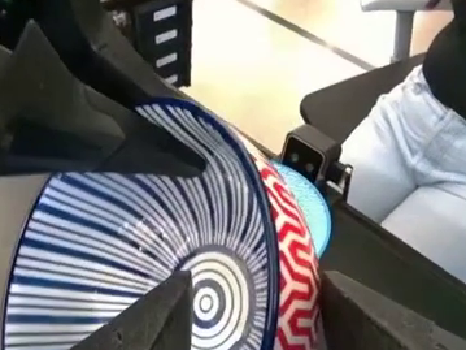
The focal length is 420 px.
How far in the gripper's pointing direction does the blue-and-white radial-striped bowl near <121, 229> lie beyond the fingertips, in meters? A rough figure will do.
0.06 meters or so.
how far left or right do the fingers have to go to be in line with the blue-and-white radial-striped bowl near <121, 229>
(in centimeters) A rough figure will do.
5 centimeters left to line up with the blue-and-white radial-striped bowl near <121, 229>.
